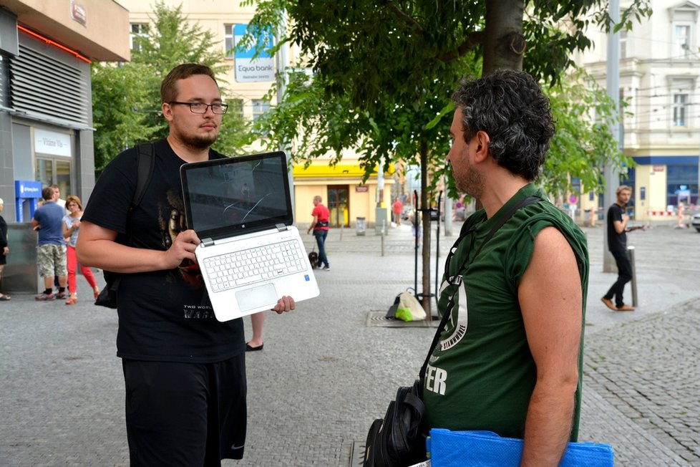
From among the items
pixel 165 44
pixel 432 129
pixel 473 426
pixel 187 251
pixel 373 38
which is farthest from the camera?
pixel 165 44

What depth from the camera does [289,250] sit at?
2.66 meters

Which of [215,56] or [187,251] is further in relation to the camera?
[215,56]

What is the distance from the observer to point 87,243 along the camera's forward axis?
257 cm

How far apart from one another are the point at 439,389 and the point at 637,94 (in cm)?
5064

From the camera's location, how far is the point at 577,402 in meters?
1.88

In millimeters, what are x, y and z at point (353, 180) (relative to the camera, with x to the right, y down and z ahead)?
(192, -3140, 43188)

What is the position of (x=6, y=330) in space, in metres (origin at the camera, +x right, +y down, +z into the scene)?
(-4.20, 1.19, 8.85)

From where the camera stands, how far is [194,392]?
8.44ft

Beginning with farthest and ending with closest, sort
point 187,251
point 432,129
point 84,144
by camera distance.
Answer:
point 84,144, point 432,129, point 187,251

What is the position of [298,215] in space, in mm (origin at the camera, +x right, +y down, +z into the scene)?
(-3090, -1102, 43688)

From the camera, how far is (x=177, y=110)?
2713 millimetres

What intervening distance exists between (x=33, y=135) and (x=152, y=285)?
1440 centimetres

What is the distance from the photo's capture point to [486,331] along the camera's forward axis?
6.01 feet

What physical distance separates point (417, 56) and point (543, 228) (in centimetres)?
431

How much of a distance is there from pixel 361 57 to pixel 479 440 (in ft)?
15.5

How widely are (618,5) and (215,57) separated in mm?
18569

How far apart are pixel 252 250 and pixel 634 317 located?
8.82 m

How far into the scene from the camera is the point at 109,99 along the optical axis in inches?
859

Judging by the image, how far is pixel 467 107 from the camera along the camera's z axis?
190 centimetres

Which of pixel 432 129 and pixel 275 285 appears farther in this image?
pixel 432 129

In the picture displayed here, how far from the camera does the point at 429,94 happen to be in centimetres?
809

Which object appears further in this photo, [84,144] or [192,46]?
[192,46]
